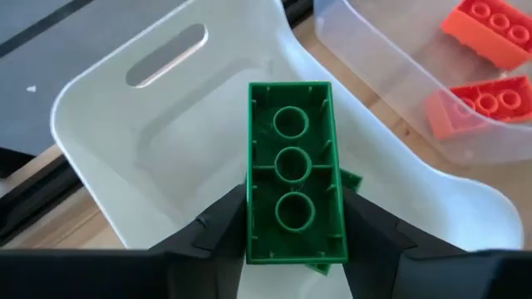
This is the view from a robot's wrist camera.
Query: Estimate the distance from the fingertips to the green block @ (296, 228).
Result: Around 1.8 centimetres, I'd say.
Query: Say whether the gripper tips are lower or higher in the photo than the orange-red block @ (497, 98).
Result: The gripper tips are lower in the photo.
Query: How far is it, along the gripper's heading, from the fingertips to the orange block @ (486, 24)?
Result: Roughly 13.0 centimetres.
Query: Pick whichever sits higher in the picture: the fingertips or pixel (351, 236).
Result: The fingertips are higher in the picture.
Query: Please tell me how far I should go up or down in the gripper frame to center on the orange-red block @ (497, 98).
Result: It's 2.7 centimetres up.
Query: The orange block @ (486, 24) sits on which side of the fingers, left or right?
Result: Right for the orange block @ (486, 24).
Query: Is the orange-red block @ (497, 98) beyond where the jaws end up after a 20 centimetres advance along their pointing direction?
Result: No.
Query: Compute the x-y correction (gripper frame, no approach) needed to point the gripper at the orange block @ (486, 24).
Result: The gripper should go 15.8 centimetres right and 7.8 centimetres up.
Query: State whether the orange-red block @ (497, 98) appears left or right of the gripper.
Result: It's right for the orange-red block @ (497, 98).
